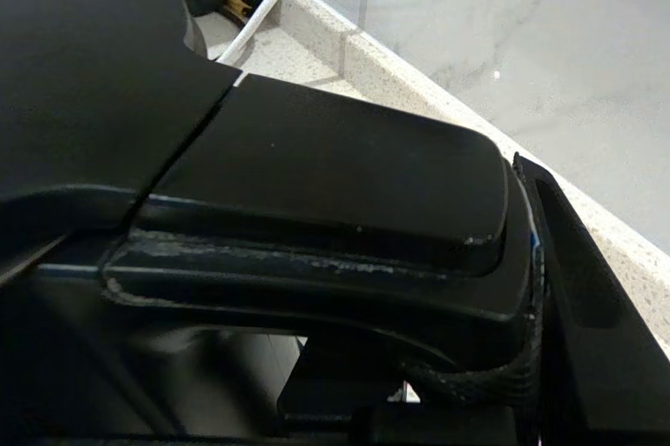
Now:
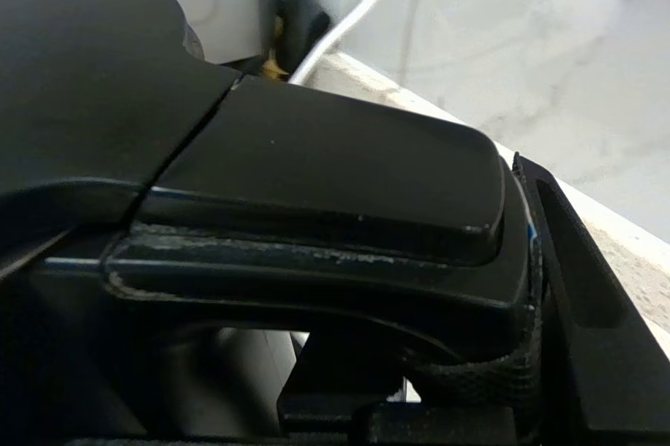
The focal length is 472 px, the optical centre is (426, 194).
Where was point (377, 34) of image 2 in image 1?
out of view
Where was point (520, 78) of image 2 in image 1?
[470, 29]
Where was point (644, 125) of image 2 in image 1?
[576, 84]
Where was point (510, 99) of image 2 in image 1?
[461, 49]
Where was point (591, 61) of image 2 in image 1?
[532, 19]
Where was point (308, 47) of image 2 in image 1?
out of view
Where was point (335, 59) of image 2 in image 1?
out of view
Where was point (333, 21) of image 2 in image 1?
out of view
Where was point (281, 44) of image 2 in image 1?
out of view
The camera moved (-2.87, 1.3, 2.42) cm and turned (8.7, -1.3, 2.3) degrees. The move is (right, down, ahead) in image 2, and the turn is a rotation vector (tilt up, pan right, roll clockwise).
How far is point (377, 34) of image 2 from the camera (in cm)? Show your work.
Same point in image 1: out of view, so can't triangulate
Depth by eye ≈ 39.7 cm
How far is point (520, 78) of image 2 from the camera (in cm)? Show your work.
Same point in image 1: (470, 29)
Lens distortion: small
With the camera's turn undone = (470, 29) rotated by (-8.7, 1.3, -2.3) degrees = (474, 104)
Shift in x = 474 - 520 = -46 px
Pixels from centre = 474 - 426 = 48 px
Depth = (focal length × move right - pixels from centre × move ahead) / shift = (472 × (-2.87) - 48 × 2.42) / (-46) = (-1354.64 - 116.16) / (-46) = -1470.8 / (-46) = 32.0 cm
